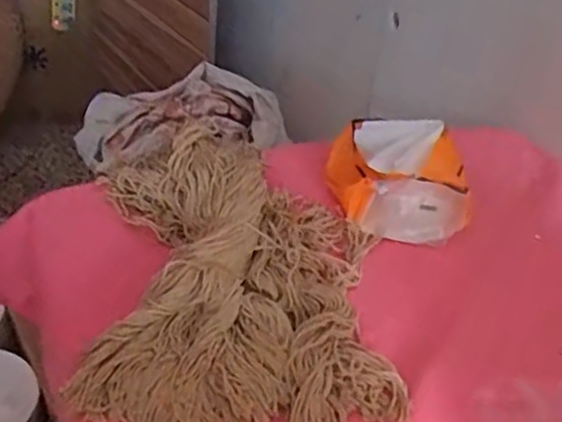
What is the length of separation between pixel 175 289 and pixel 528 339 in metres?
0.278

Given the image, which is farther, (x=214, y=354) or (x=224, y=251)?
(x=224, y=251)

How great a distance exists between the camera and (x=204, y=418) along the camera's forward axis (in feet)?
1.388

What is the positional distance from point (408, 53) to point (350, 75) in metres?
0.164

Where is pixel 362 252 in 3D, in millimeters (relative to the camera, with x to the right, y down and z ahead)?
(74, 38, 591)

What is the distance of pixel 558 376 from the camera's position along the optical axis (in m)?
0.489

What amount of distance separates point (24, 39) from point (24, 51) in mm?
40

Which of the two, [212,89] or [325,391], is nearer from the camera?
[325,391]

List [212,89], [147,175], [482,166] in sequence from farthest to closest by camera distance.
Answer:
1. [212,89]
2. [482,166]
3. [147,175]

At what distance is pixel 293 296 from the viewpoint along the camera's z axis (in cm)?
48.5

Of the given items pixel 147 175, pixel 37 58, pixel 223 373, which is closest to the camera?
pixel 223 373

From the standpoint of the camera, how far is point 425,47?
1075 mm

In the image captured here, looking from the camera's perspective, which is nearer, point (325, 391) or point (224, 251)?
point (325, 391)

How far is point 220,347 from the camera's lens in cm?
44.7

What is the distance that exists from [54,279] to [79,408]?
8.80 inches

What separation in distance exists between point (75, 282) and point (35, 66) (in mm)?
1883

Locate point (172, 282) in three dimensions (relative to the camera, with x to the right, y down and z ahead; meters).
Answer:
(-0.080, 0.052, 0.479)

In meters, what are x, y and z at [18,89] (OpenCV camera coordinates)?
(-0.909, -0.419, 2.262)

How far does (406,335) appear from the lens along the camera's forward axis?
50.6 centimetres

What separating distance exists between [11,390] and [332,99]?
2.489 feet

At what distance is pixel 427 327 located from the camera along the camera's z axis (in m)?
0.511

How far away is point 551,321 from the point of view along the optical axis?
53.1 cm

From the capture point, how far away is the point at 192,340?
45.5cm
